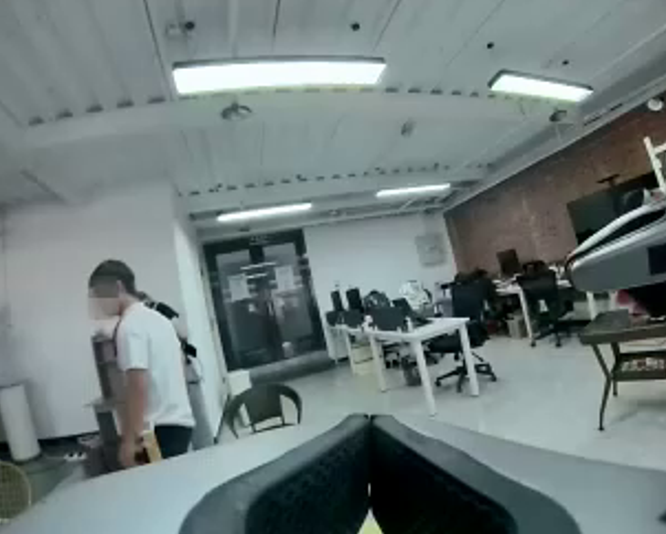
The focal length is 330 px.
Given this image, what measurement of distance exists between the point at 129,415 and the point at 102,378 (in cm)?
225.7

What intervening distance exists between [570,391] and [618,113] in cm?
355.0

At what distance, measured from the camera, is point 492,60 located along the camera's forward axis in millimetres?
2449

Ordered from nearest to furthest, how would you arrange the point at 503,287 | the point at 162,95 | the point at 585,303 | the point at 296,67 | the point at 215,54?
the point at 296,67
the point at 215,54
the point at 162,95
the point at 585,303
the point at 503,287

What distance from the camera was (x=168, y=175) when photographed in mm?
3483

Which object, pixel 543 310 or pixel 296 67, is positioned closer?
pixel 296 67

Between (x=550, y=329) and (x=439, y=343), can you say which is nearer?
(x=439, y=343)

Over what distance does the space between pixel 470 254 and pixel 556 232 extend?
1631 millimetres

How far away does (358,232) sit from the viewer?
218.21 inches

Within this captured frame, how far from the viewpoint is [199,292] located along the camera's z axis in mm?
4396

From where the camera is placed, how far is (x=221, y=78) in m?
1.642

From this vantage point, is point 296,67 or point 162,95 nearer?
point 296,67

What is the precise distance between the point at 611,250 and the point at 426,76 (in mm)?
3056

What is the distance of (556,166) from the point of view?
4087 mm

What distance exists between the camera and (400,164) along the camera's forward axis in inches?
184.21

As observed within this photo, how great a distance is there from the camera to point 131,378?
4.163 ft

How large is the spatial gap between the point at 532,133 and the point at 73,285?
19.994ft

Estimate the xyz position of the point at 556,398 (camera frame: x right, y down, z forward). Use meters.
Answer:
(1.866, 1.143, 2.355)

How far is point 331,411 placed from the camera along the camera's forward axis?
141.36 inches

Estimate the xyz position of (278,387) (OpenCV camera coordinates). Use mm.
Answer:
(-436, 954, 2567)

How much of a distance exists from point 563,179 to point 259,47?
4.340 meters

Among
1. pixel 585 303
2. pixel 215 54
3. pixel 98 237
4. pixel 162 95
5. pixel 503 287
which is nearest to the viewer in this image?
pixel 215 54

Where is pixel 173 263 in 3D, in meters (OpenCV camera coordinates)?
(-1.689, -0.025, 3.372)
